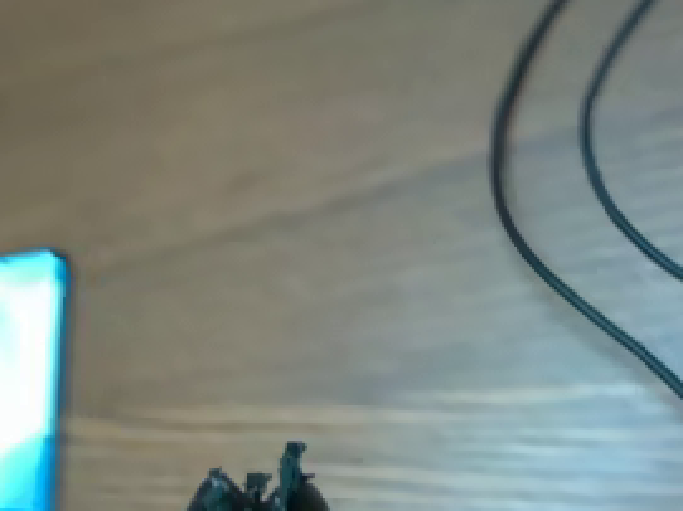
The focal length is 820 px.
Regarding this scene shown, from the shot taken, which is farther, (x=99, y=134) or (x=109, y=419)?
(x=99, y=134)

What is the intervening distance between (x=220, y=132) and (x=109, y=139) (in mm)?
73

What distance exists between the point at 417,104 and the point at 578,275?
0.117 m

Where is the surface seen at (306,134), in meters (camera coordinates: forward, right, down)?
(0.429, -0.019, -0.064)

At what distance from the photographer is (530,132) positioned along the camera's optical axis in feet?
1.283

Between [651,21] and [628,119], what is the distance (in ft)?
0.167

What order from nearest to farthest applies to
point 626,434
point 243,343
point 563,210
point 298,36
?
point 626,434 < point 563,210 < point 243,343 < point 298,36

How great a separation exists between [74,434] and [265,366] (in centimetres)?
11.2

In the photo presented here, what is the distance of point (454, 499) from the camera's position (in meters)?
0.354

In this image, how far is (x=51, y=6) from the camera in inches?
20.42

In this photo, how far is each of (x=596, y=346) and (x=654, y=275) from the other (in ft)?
0.126

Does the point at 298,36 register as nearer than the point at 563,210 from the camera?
No

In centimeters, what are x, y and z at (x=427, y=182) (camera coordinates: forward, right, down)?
(39.9, 4.0, -3.6)

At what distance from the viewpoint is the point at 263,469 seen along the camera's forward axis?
1.258 ft

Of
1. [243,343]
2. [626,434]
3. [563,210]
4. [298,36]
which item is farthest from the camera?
[298,36]

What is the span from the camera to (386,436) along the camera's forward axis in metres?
0.370

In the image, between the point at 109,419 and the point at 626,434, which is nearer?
the point at 626,434

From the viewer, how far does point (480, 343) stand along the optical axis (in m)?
0.370

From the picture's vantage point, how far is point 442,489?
35.7 centimetres

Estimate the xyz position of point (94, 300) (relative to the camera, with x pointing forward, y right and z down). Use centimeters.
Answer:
(44.0, -13.6, 2.5)

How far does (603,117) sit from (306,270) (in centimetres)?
15.6

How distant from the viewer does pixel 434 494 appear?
0.357m

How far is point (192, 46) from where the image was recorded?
1.544ft
